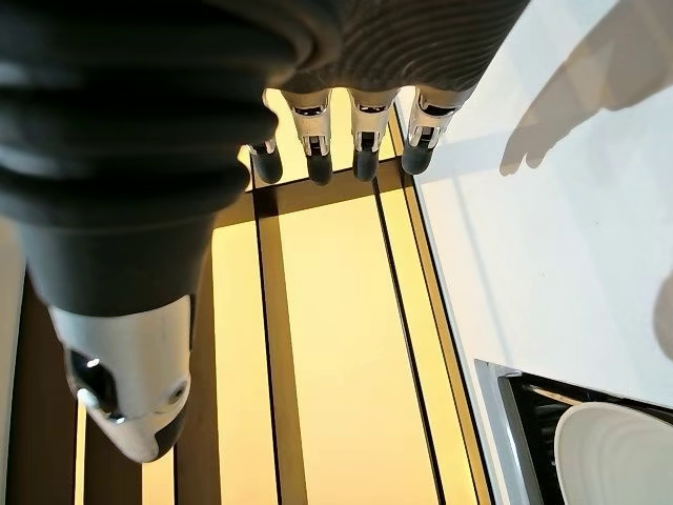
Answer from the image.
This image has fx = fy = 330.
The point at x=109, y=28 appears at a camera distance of 0.042 metres.
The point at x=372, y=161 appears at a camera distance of 0.174 metres.
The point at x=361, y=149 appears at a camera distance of 0.169 metres.
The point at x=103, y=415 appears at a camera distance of 0.069 metres.
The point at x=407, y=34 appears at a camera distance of 0.074 metres.
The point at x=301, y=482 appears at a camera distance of 0.616 metres.
